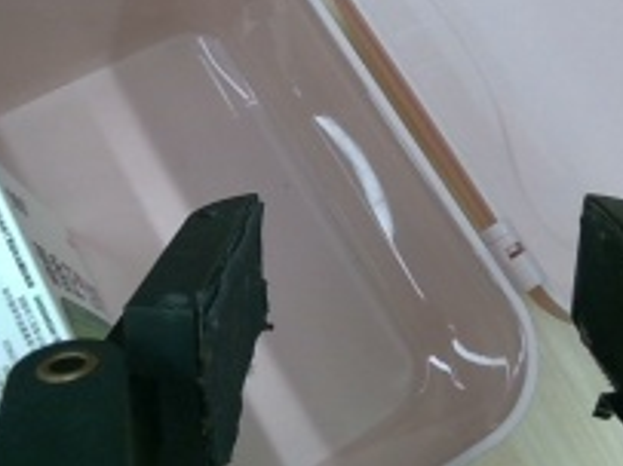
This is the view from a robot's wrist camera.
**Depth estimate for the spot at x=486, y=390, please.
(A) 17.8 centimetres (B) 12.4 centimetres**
(A) 17.8 centimetres

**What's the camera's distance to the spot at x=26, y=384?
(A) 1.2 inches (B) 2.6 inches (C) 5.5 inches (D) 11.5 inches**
(B) 2.6 inches

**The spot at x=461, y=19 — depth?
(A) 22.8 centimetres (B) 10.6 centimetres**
(A) 22.8 centimetres

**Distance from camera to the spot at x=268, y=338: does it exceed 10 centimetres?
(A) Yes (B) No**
(A) Yes

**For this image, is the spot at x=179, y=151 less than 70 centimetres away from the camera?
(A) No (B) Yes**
(B) Yes

